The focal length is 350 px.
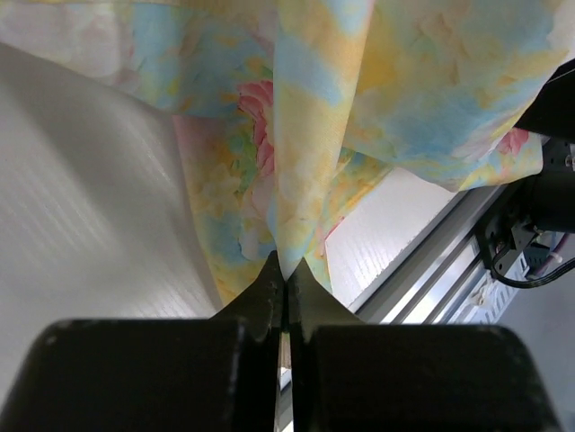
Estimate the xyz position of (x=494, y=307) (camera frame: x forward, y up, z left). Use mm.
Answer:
(366, -97, -220)

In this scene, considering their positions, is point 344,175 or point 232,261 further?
point 344,175

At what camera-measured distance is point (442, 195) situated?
0.305 meters

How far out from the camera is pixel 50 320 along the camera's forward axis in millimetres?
154

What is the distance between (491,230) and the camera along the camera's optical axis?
33.3 cm

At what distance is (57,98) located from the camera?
150 mm

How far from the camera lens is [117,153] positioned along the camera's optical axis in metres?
0.164

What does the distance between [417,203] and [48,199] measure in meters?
0.252

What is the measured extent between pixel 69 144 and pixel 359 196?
0.575ft

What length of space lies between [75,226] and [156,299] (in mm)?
52

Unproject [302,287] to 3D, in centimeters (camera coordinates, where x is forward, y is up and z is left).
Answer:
(10.2, -2.1, -0.4)

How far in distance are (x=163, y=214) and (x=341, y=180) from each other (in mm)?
115

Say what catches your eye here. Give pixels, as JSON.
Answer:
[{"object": "flowered cloth", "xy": [305, 180]}]

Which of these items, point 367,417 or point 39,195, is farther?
point 39,195

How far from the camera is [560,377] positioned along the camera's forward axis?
501mm

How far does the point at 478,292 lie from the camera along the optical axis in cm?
34.2

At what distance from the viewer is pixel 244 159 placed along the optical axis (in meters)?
0.185

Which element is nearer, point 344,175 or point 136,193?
point 136,193
